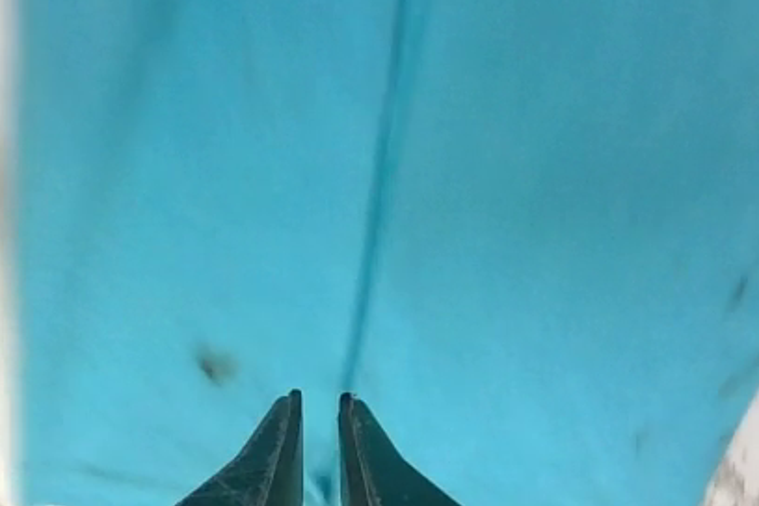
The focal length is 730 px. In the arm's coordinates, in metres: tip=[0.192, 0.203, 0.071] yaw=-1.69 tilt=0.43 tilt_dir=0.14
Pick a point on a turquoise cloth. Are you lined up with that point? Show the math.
Turquoise cloth: pixel (486, 149)
Where the gripper would land: (344, 298)
Gap right in the image ≈ 0.034 m
Gap up in the image ≈ 0.041 m
Image right, in the arm's axes = (cos(yaw), sin(yaw)) = (cos(-1.69), sin(-1.69)) = (-0.119, -0.993)
Image up, in the arm's axes = (-sin(yaw), cos(yaw)) = (0.993, -0.119)
Move = gap right × image right + gap up × image up = 0.034 × (-0.119, -0.993) + 0.041 × (0.993, -0.119) = (0.037, -0.039) m
New position = tip + move = (0.192, 0.203) + (0.037, -0.039) = (0.229, 0.164) m
Distance to move = √(0.037² + (-0.039)²) = 0.054 m
Lined up (within 0.02 m)? 0.054 ≥ 0.02, so no
